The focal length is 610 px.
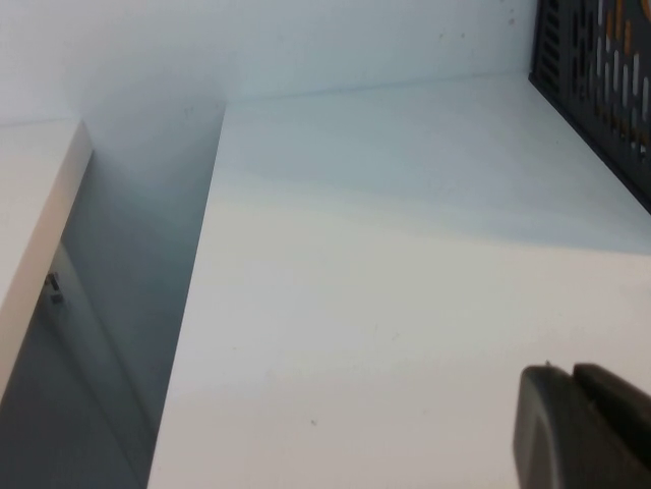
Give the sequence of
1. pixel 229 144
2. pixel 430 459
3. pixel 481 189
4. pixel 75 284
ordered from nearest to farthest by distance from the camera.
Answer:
pixel 430 459 < pixel 481 189 < pixel 229 144 < pixel 75 284

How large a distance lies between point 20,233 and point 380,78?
354mm

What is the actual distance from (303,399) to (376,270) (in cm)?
11.1

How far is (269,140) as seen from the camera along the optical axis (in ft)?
1.817

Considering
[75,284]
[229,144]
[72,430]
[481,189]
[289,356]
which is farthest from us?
[72,430]

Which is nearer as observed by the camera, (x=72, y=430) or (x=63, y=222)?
(x=63, y=222)

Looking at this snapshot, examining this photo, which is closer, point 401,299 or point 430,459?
point 430,459

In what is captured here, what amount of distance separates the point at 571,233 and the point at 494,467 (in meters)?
0.188

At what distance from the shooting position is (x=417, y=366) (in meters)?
0.341

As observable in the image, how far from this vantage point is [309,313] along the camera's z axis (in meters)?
0.381

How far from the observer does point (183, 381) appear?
13.73 inches

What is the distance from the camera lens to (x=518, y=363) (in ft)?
1.101

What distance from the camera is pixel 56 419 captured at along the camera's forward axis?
2.567 feet

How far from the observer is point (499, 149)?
1.650 feet

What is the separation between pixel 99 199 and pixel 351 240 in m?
0.371

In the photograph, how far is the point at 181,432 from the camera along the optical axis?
0.323m

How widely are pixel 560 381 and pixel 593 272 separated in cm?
31.0

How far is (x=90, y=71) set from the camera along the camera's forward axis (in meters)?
0.591

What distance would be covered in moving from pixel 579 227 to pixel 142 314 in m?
0.568

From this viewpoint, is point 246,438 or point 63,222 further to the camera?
point 63,222

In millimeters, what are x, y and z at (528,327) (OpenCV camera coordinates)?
(118, 43, 354)

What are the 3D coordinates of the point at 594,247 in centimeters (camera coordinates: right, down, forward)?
(17.6, -0.4, 40.1)

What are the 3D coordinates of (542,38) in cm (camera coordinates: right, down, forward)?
(20.0, -19.5, 56.3)
